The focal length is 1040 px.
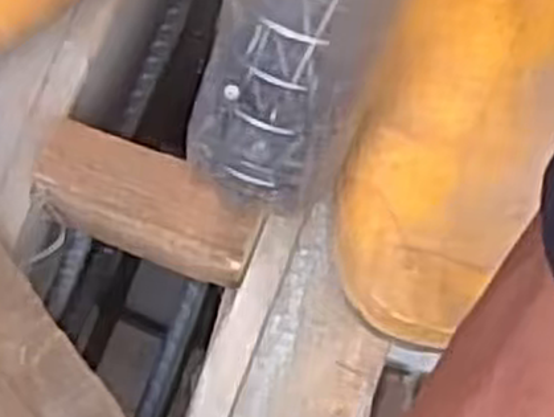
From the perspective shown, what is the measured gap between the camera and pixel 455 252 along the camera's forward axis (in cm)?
43.5

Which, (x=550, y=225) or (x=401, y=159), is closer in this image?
(x=550, y=225)

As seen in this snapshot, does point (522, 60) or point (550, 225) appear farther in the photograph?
point (522, 60)

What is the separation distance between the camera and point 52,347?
0.42 meters

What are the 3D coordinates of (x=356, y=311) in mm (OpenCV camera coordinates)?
(34, 45, 456)

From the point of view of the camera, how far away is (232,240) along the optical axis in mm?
450

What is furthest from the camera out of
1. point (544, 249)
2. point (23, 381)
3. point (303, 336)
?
point (303, 336)

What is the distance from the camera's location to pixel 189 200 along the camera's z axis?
45.0cm

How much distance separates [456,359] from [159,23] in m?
0.29

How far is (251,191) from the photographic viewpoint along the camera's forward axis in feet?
1.42

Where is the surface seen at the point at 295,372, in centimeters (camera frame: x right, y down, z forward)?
(0.8, 7.1, 45.3)

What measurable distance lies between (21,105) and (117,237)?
0.08 meters

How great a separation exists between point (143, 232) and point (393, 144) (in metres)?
0.11

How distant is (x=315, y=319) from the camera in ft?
1.51

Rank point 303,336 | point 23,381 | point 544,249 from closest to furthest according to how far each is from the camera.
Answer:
point 544,249 → point 23,381 → point 303,336

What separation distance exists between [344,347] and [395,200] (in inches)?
2.75

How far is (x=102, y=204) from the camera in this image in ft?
1.48

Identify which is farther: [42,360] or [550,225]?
[42,360]

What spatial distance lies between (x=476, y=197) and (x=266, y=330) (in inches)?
4.12

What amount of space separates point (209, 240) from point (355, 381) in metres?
0.09

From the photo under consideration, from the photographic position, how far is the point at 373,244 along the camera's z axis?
0.44 metres

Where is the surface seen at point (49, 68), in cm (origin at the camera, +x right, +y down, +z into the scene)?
(-10.7, -6.6, 48.9)

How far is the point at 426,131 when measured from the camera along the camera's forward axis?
1.450ft
